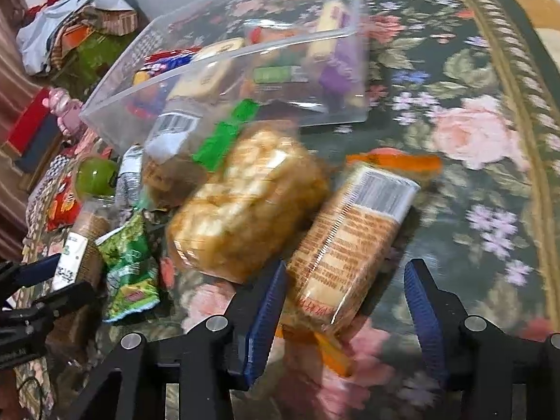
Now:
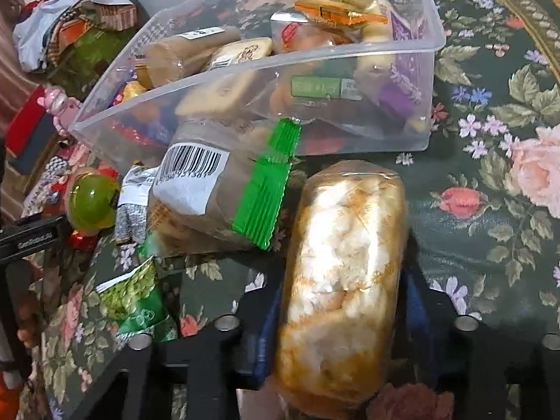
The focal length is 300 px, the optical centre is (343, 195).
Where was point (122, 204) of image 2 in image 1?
[121, 174]
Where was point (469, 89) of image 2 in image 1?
[410, 72]
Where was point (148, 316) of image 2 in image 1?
[135, 255]
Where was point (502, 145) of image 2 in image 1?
[429, 114]
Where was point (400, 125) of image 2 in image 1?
[339, 101]
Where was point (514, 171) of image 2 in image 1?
[436, 133]
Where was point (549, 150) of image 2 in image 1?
[473, 115]
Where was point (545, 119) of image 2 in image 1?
[474, 91]
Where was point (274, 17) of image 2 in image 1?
[246, 23]
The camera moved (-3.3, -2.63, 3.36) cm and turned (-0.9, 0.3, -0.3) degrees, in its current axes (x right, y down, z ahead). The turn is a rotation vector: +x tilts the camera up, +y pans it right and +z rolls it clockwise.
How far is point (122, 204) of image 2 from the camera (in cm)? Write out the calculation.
In image 1: (121, 174)
Lens distortion: too large to triangulate
Depth ≈ 15.5 cm
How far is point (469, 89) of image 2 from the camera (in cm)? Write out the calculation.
In image 1: (410, 72)
Lens distortion: too large to triangulate
Depth ≈ 17.3 cm
